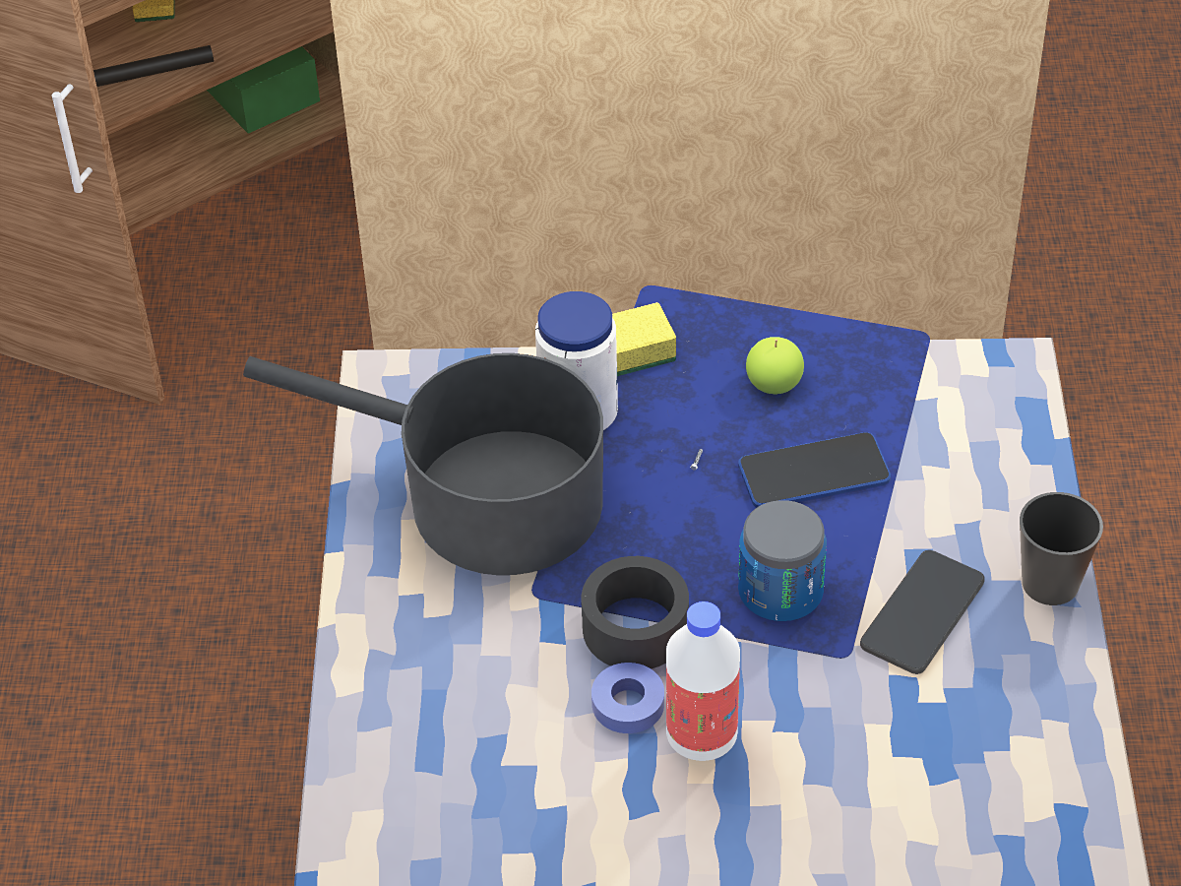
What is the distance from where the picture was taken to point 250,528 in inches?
131.90

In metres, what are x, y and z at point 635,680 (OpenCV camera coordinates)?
(0.043, 0.226, 2.367)

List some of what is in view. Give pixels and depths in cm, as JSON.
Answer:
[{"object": "cup", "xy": [1057, 545], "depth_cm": 245.6}]

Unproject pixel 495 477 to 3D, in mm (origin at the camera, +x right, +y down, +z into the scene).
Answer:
(-98, 36, 2561)

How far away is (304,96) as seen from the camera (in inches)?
153.28

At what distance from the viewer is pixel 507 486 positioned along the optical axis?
255.2 cm

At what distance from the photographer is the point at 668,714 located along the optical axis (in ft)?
7.569

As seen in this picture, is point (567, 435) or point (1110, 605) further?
point (1110, 605)

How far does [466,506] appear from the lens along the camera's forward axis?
2.406m

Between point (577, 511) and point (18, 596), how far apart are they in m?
1.118

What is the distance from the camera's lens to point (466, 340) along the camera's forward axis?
3.116 meters

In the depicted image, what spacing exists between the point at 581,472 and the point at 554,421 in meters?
0.168

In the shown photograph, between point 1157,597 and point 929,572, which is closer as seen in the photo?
point 929,572

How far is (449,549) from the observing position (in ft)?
8.121

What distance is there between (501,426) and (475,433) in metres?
0.028

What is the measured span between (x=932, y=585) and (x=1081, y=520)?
157 mm

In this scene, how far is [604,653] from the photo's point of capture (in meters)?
2.390

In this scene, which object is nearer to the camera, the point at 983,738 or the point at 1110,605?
the point at 983,738
